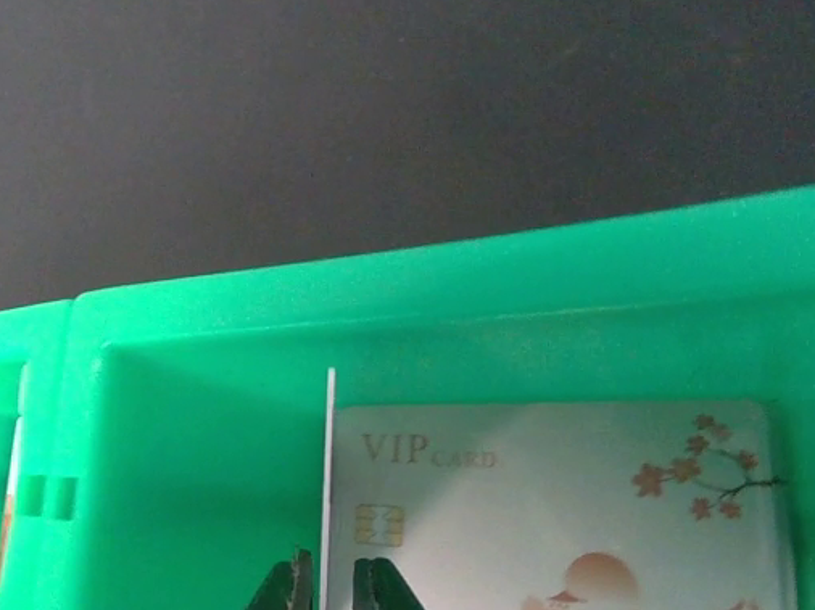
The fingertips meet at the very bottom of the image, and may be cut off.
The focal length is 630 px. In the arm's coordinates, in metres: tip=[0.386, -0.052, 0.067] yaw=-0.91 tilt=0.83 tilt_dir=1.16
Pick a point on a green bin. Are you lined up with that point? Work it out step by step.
Green bin: at (208, 332)
Going straight down, the gripper lands at: (435, 575)
Gap right in the image: about -0.012 m
Gap up in the image: about 0.038 m
Image right, in the arm's axes = (cos(yaw), sin(yaw)) = (cos(-0.91), sin(-0.91)) = (0.614, -0.790)
Image up, in the arm's axes = (-sin(yaw), cos(yaw)) = (0.790, 0.614)
Move = gap right * image right + gap up * image up = -0.012 * (0.614, -0.790) + 0.038 * (0.790, 0.614) = (0.023, 0.033) m
New position = tip + move = (0.386, -0.052) + (0.023, 0.033) = (0.409, -0.019) m
Distance to move = sqrt(0.023^2 + 0.033^2) = 0.040 m
Lined up (within 0.02 m)? 0.040 >= 0.02, so no
